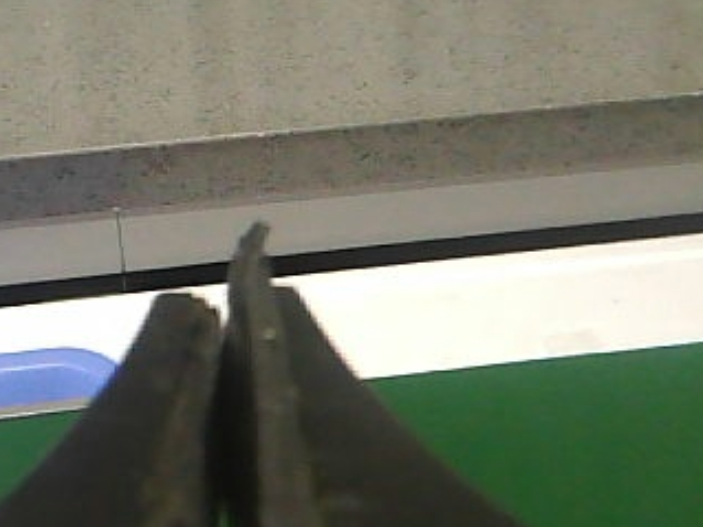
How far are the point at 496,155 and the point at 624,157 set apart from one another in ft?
0.243

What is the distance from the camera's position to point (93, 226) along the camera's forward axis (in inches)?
23.44

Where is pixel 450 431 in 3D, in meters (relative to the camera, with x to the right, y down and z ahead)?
(0.036, 0.062, 0.430)

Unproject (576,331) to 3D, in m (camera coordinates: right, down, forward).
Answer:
(0.117, 0.034, 0.601)

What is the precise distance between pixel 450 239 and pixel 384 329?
0.083 meters

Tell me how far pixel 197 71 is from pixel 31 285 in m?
0.163

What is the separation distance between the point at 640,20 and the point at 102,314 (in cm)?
38.5

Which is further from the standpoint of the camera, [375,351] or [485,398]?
[375,351]

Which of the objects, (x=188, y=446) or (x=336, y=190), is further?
(x=336, y=190)

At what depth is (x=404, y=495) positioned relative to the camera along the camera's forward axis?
0.080m

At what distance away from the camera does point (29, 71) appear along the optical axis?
65.1 centimetres

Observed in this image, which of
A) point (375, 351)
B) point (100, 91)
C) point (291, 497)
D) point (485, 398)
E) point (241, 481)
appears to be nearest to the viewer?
point (291, 497)

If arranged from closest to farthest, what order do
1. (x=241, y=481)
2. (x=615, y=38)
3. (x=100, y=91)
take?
(x=241, y=481)
(x=100, y=91)
(x=615, y=38)

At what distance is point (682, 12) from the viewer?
712 mm

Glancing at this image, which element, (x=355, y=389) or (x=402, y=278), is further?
(x=402, y=278)

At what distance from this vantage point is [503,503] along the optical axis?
1.316ft

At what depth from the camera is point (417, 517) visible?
3.06 inches

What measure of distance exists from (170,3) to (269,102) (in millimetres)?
189

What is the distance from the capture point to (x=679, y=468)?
416 millimetres

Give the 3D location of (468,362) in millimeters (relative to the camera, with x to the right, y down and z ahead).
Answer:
(59, 49, 579)

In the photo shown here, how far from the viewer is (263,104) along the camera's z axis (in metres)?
0.610

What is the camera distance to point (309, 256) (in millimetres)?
641

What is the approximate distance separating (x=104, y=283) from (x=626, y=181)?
0.308 metres
